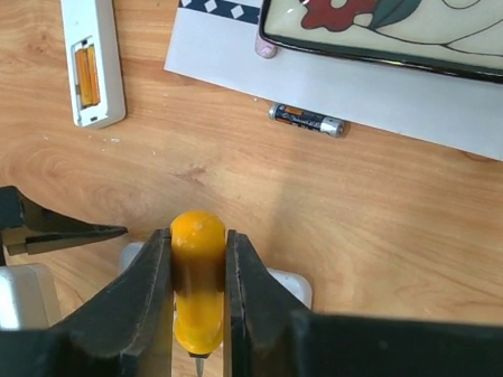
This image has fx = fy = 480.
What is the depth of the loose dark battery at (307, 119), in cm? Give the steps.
Real span: about 4.3 cm
Edges: (270, 110), (343, 129)
Span in the image = sqrt((343 - 270)^2 + (129 - 110)^2) = 75 px
Depth = focal length * real span / span in the image = 480 * 4.3 / 75 = 27.5 cm
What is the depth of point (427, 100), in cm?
23.0
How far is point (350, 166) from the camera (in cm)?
25.6
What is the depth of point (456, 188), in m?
0.227
